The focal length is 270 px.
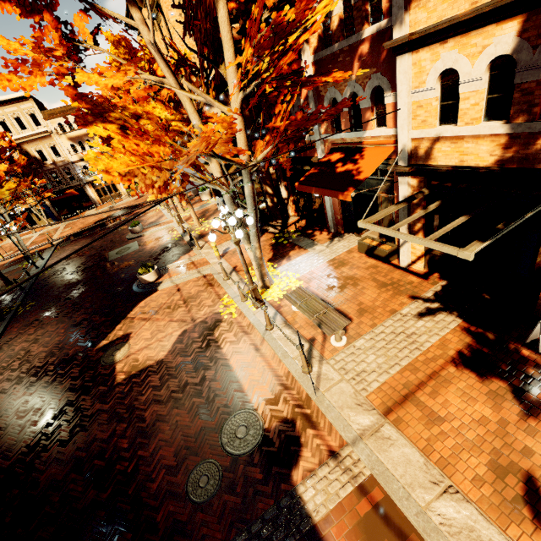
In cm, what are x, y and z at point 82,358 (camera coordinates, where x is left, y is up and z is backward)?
(685, -322, -985)

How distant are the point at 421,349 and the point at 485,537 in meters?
3.30

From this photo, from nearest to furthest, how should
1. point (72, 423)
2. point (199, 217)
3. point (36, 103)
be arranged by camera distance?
point (72, 423) < point (199, 217) < point (36, 103)

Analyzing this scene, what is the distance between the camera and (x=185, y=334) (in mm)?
9484

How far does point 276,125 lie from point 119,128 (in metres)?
5.41

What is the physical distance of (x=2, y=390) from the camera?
955 centimetres

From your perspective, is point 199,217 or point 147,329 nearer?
point 147,329

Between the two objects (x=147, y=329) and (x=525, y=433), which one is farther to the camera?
(x=147, y=329)

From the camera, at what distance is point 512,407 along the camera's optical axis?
4996mm

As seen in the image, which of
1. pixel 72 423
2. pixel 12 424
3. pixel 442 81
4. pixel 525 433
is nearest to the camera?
pixel 525 433

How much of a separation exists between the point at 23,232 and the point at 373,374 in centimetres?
4708

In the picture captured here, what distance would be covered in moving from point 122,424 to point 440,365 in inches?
312

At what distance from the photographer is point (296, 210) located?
15586 millimetres

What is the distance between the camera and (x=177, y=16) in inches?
568

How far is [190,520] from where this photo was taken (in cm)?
494

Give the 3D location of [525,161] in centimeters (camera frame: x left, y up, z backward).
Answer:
(-503, 214, -534)

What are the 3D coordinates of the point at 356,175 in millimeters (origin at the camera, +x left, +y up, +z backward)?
(-2651, 2939, -8359)

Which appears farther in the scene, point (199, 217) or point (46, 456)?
point (199, 217)

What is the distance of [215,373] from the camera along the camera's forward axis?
7668 mm

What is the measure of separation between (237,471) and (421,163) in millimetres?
8494

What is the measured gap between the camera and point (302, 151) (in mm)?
11141

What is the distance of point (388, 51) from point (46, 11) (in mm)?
8695

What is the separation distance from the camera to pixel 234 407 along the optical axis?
6605mm
